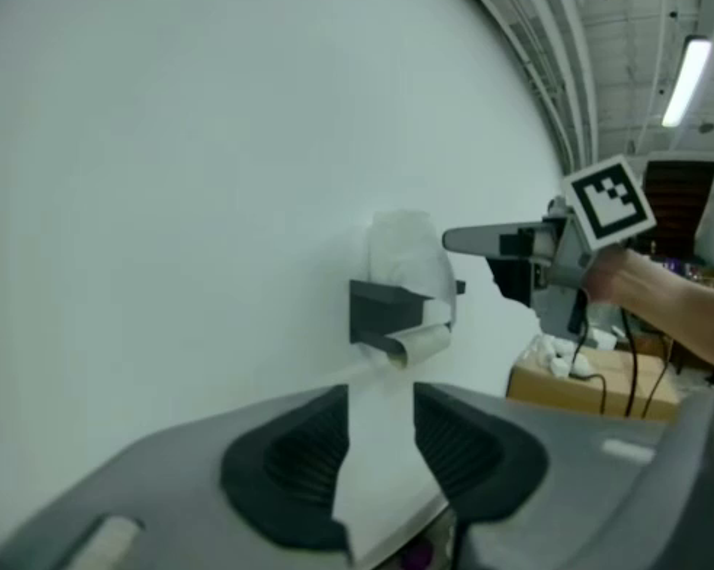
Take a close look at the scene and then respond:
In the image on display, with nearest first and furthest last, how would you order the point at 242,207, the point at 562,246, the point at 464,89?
the point at 562,246
the point at 242,207
the point at 464,89

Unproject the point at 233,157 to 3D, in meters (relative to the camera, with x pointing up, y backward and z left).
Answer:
(0.131, -0.193, 0.130)

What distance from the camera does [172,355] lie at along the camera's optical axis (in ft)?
0.587

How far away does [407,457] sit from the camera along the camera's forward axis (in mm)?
432

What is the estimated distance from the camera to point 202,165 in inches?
6.97

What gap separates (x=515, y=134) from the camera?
0.714 meters

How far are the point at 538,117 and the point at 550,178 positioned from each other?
53.2 centimetres

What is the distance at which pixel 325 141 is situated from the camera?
0.250 metres

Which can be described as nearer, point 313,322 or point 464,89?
point 313,322

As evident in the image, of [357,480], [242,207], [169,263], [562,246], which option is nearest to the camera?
[562,246]

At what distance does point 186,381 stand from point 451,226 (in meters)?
0.501

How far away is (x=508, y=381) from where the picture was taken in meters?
0.837

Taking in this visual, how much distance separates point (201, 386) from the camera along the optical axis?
0.646 feet

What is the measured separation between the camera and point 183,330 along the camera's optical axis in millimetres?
186

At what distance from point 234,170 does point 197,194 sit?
0.148 ft

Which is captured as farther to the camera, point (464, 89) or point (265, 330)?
point (464, 89)

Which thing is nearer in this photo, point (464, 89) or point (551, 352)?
point (464, 89)

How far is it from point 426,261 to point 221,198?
0.227 meters

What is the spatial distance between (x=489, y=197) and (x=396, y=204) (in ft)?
1.313

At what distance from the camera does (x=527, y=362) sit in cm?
83.4

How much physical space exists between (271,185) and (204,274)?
117mm

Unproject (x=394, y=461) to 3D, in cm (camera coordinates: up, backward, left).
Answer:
(-38.9, -40.4, -7.7)

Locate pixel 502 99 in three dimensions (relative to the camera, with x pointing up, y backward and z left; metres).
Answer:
(0.786, -0.637, -0.605)
